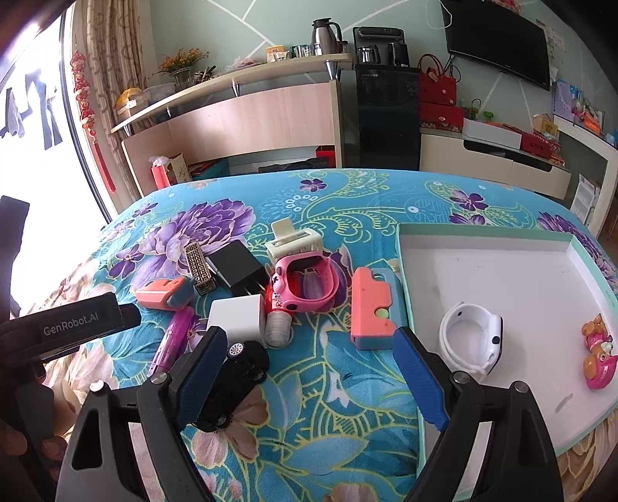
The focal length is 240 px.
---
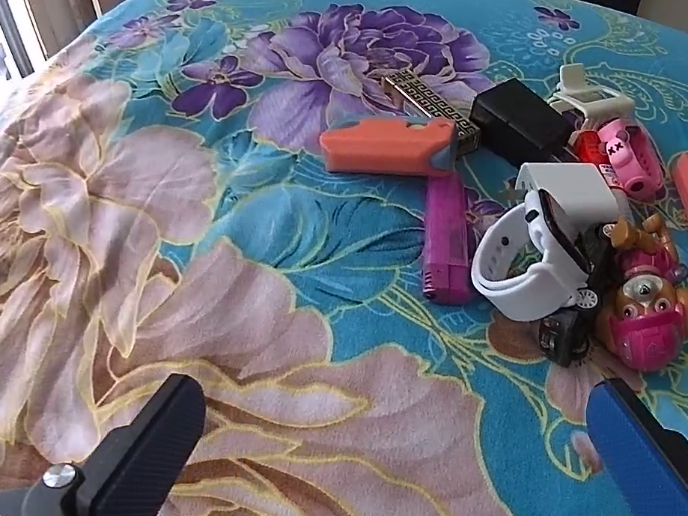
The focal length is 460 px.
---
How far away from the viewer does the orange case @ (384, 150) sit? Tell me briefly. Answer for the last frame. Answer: Looks like 22.9 cm.
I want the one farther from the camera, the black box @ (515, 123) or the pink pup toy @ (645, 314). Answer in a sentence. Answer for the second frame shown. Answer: The black box is more distant.
